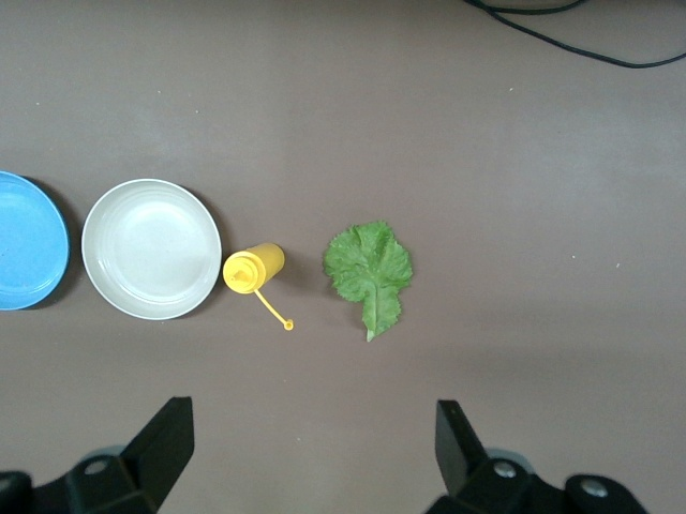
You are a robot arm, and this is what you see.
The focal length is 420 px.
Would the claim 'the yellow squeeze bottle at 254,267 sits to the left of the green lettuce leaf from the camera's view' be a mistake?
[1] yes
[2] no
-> 2
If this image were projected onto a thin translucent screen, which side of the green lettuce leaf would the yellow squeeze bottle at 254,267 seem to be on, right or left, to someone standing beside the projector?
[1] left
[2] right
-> 1
